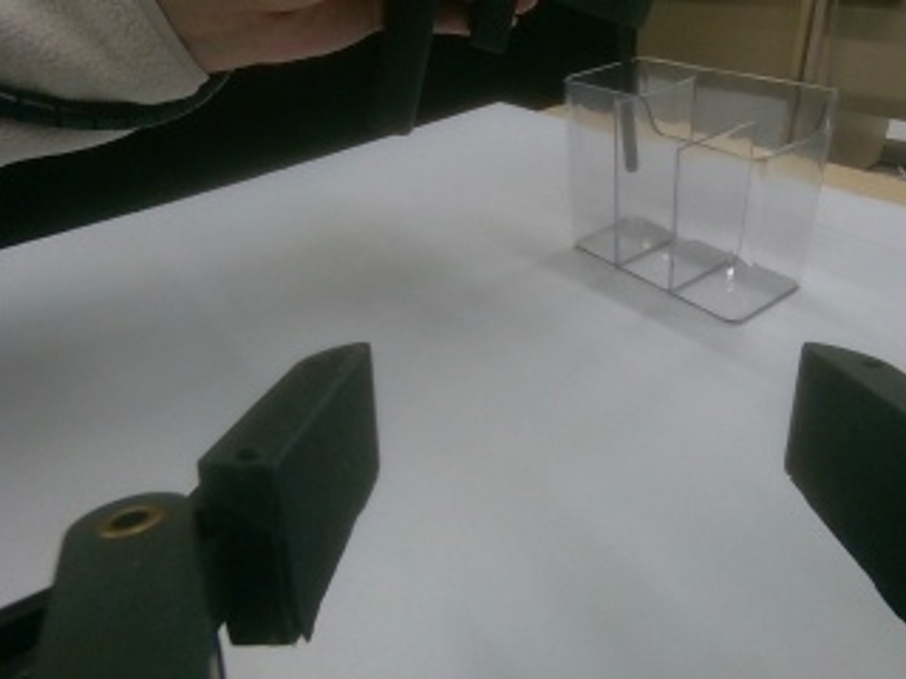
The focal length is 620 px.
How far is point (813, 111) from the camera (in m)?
0.286
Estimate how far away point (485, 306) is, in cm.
33.9
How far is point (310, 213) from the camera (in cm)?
46.0
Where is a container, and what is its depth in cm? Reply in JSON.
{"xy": [697, 185], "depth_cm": 28.6}
